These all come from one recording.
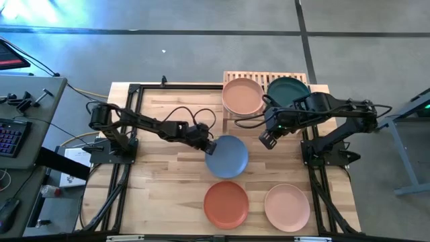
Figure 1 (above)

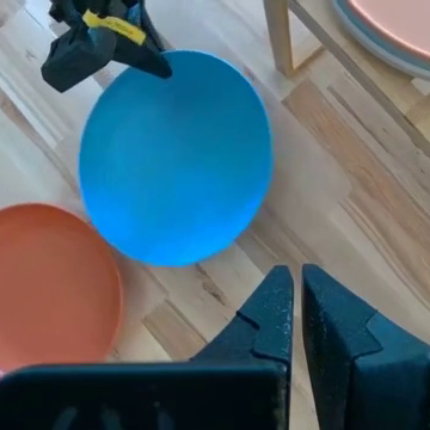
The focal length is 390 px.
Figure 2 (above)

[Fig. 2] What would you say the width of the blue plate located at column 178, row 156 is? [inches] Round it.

approx. 7 inches

